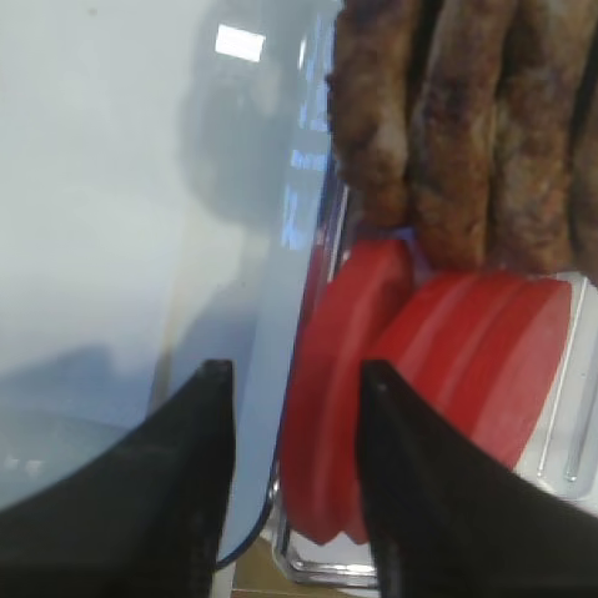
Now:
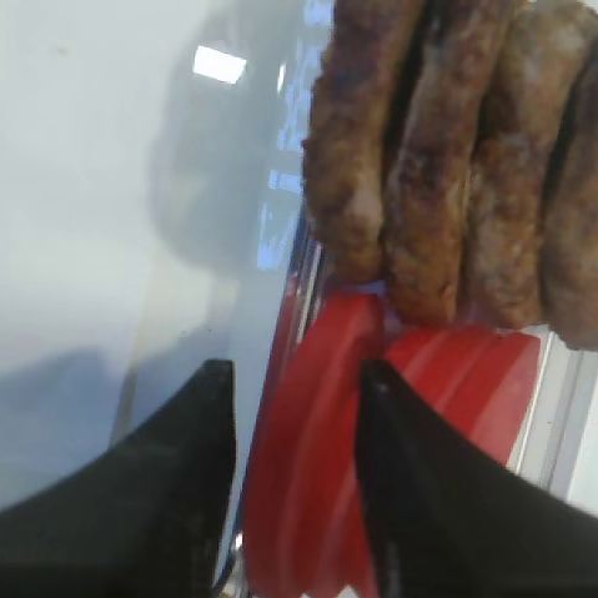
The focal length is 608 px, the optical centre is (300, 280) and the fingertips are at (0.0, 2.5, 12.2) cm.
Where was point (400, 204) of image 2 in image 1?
[424, 139]
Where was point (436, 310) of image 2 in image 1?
[463, 249]
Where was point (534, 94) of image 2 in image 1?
[559, 26]
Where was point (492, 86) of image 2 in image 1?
[516, 20]
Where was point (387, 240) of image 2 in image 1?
[413, 178]
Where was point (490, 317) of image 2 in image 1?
[519, 263]
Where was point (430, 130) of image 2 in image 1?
[453, 61]
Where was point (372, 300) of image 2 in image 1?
[400, 246]
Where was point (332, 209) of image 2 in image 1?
[358, 144]
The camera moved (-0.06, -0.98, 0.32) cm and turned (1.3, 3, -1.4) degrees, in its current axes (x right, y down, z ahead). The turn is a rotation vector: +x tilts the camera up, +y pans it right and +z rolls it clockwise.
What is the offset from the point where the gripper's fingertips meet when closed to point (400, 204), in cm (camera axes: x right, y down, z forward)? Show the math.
Same point in image 1: (424, 139)
Lens distortion: small
With the camera's turn undone = (424, 139) rotated by (-1.3, -3, 1.4) degrees = (394, 157)
Parallax in y = 157 - 204 = -47 px
Pixels from centre = 157 - 280 = -123 px
Depth = (focal length · move down - pixels from centre · move ahead) / parallax = (608 · (-0.98) - (-123) · 0.32) / (-47) = (-595.84 - (-39.36)) / (-47) = -556.48 / (-47) = 11.8 cm
Right of the camera = (x - centre x) · depth / focal length = (400 - 300) · 11.8 / 608 = 1.9 cm
Down from the camera = (y - centre y) · depth / focal length = (204 - 280) · 11.8 / 608 = -1.5 cm
Offset = (right, down, depth) - fingertips = (1.9, -1.5, 11.8) - (0.0, 2.5, 12.2) = (1.9, -4.0, -0.4) cm
Between the fingers? no
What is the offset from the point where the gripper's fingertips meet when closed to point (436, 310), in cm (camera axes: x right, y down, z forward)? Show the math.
Same point in image 1: (463, 249)
Lens distortion: small
With the camera's turn undone = (463, 249) rotated by (-1.3, -3, 1.4) degrees = (430, 267)
Parallax in y = 267 - 310 = -43 px
Pixels from centre = 267 - 280 = -13 px
Depth = (focal length · move down - pixels from centre · move ahead) / parallax = (608 · (-0.98) - (-13) · 0.32) / (-43) = (-595.84 - (-4.16)) / (-43) = -591.68 / (-43) = 13.8 cm
Right of the camera = (x - centre x) · depth / focal length = (436 - 300) · 13.8 / 608 = 3.1 cm
Down from the camera = (y - centre y) · depth / focal length = (310 - 280) · 13.8 / 608 = 0.7 cm
Offset = (right, down, depth) - fingertips = (3.1, 0.7, 13.8) - (0.0, 2.5, 12.2) = (3.1, -1.8, 1.6) cm
Between the fingers? no
